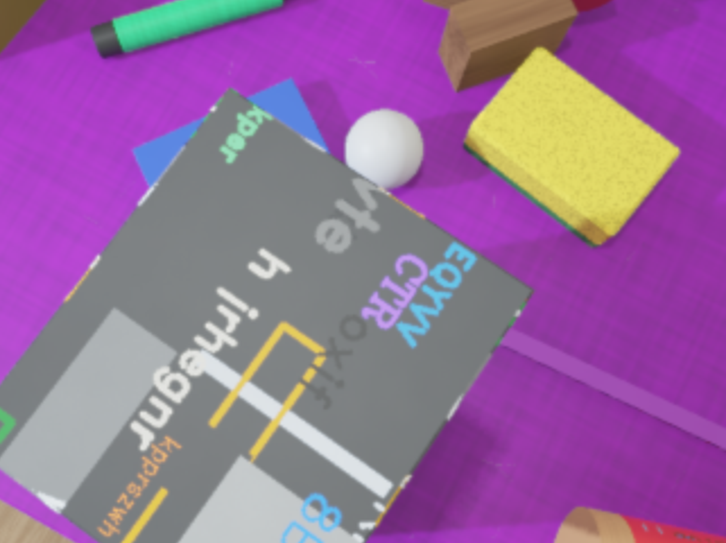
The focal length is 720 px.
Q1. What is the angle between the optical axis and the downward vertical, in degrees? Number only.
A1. 14

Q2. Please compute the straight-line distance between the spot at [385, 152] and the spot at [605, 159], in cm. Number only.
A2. 11.2

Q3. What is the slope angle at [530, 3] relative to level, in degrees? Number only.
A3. 0

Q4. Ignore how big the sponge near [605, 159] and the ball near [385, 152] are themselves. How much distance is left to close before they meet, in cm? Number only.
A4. 2.6

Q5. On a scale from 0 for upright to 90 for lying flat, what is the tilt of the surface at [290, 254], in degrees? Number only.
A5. 90

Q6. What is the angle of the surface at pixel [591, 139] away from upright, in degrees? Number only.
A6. 90

